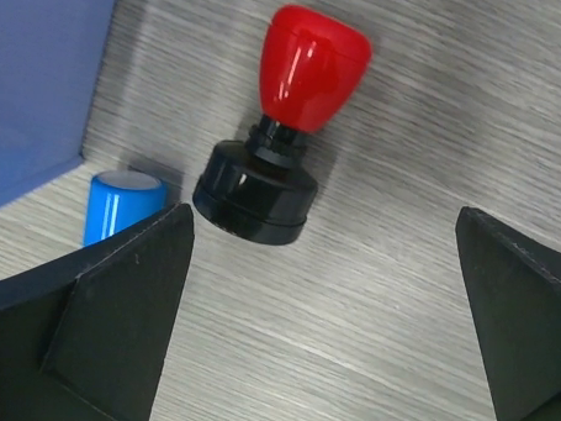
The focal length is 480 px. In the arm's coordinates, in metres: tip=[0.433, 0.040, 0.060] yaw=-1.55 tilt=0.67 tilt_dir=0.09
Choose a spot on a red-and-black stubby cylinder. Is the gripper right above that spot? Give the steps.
Red-and-black stubby cylinder: at (253, 191)
Going straight down, the gripper lands at: (329, 183)
Gap right in the picture ≈ -0.023 m
Gap up in the picture ≈ 0.006 m
Picture right, in the arm's axes = (cos(yaw), sin(yaw)) = (cos(-1.55), sin(-1.55)) = (0.021, -1.000)
Picture up, in the arm's axes = (-sin(yaw), cos(yaw)) = (1.000, 0.021)
Move = gap right * picture right + gap up * picture up = -0.023 * (0.021, -1.000) + 0.006 * (1.000, 0.021) = (0.006, 0.023) m
New position = tip + move = (0.433, 0.040) + (0.006, 0.023) = (0.439, 0.063) m
Length of the move = sqrt(0.006^2 + 0.023^2) = 0.024 m
Lined up (within 0.02 m)? 0.024 >= 0.02, so no
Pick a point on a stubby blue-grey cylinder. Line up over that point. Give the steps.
Stubby blue-grey cylinder: at (122, 196)
Going straight down, the gripper lands at: (329, 183)
Gap right in the picture ≈ -0.073 m
Gap up in the picture ≈ 0.000 m
Picture right, in the arm's axes = (cos(yaw), sin(yaw)) = (cos(-1.55), sin(-1.55)) = (0.021, -1.000)
Picture up, in the arm's axes = (-sin(yaw), cos(yaw)) = (1.000, 0.021)
Move = gap right * picture right + gap up * picture up = -0.073 * (0.021, -1.000) + 0.000 * (1.000, 0.021) = (-0.002, 0.073) m
New position = tip + move = (0.433, 0.040) + (-0.002, 0.073) = (0.431, 0.113) m
Length of the move = sqrt((-0.002)^2 + 0.073^2) = 0.073 m
Already lined up (within 0.02 m)? 0.073 >= 0.02, so no
